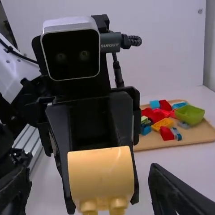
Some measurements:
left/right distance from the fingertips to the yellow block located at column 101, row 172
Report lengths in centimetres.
Right: 0.6 cm
